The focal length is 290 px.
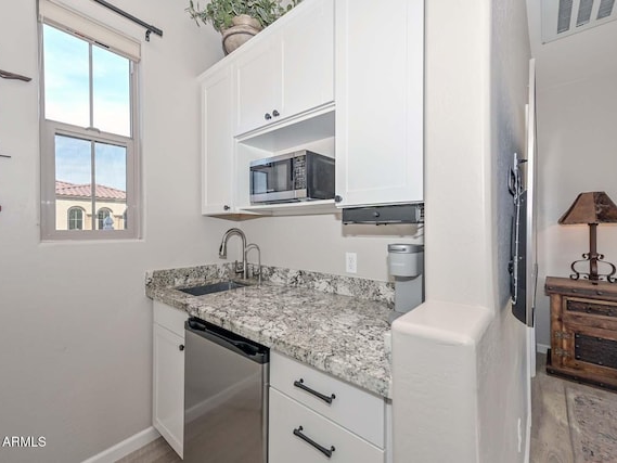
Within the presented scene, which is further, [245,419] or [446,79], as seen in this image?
[245,419]

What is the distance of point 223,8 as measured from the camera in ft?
5.96

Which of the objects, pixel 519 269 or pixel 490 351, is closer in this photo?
pixel 490 351

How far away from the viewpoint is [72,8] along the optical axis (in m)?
1.55

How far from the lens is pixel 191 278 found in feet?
6.72

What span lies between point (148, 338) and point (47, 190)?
3.29ft

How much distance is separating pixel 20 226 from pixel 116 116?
792 millimetres

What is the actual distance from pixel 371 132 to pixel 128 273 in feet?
5.24

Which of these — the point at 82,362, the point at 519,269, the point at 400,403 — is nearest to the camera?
the point at 400,403

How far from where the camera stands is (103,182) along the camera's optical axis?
173cm

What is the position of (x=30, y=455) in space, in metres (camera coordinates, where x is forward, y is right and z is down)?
(1.44, -1.35, 1.09)

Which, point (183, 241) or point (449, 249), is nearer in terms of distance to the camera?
point (449, 249)

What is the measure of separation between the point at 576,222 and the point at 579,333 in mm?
948

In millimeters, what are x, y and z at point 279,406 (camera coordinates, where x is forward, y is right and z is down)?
(1066, -106, 642)

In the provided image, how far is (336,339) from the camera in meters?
1.03

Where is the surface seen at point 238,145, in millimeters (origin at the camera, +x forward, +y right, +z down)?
(1846, -445, -543)

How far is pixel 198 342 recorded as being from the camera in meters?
1.41

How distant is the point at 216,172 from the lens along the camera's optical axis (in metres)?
1.97

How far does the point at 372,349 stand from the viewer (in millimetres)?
954

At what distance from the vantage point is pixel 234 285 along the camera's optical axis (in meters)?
2.16

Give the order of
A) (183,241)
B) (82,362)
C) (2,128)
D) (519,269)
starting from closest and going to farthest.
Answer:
(519,269) → (2,128) → (82,362) → (183,241)

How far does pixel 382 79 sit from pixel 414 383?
3.51 ft

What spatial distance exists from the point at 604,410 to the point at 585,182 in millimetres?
1965
